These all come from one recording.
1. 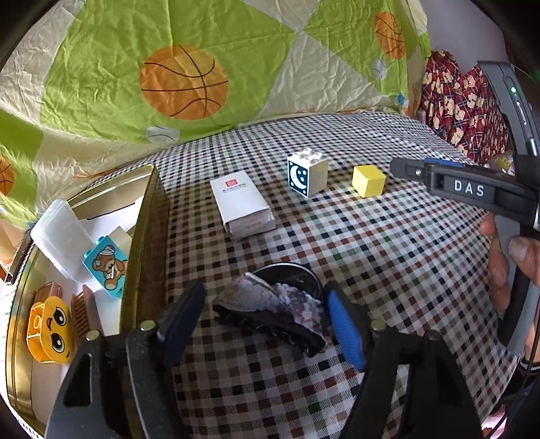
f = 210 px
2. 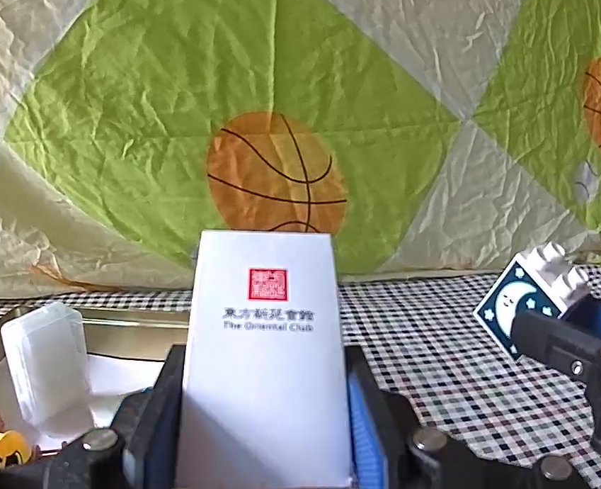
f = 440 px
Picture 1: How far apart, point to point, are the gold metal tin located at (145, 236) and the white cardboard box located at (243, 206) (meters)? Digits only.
0.084
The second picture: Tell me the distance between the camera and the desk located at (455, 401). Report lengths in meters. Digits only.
0.298
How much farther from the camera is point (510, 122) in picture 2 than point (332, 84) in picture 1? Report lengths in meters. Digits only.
0.150
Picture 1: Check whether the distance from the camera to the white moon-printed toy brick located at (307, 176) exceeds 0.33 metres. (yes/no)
no
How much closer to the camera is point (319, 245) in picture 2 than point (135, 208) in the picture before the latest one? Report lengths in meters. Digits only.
0.097
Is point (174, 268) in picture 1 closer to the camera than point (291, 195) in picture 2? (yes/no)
yes
